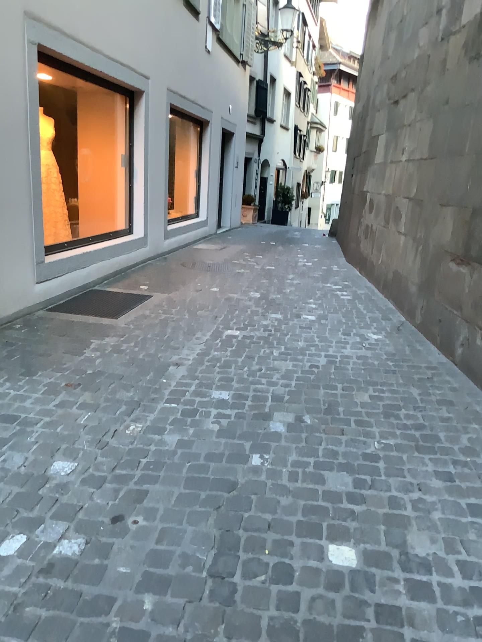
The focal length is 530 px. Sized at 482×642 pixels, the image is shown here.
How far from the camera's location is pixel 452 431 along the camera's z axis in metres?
2.61

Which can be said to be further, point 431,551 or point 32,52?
point 32,52

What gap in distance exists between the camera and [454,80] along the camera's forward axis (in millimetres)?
4102

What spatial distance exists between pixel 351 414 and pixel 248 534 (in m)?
1.12

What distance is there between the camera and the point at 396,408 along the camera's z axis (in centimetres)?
286

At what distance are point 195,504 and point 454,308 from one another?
8.11 feet

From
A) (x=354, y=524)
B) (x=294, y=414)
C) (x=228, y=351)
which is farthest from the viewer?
(x=228, y=351)

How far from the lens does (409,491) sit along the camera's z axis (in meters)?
2.12

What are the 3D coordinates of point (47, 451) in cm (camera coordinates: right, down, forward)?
(-84, 60, 234)

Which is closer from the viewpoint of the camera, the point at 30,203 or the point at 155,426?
the point at 155,426

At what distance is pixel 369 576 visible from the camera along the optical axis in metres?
1.67

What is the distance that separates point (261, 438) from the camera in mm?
2527

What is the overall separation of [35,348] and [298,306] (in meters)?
2.39

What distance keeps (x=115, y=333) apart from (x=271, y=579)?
261 cm

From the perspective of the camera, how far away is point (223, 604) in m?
1.56

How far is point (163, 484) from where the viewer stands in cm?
215

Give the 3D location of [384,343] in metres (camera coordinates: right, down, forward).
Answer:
(1.05, 0.22, 3.89)

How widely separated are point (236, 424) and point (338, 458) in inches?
22.3

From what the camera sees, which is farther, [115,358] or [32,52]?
[32,52]

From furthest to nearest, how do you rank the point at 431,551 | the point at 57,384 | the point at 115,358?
the point at 115,358
the point at 57,384
the point at 431,551

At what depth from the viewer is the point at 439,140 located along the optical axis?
13.9 ft

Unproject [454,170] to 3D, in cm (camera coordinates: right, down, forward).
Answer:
(159, -106, 395)

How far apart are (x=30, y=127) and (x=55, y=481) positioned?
280 centimetres
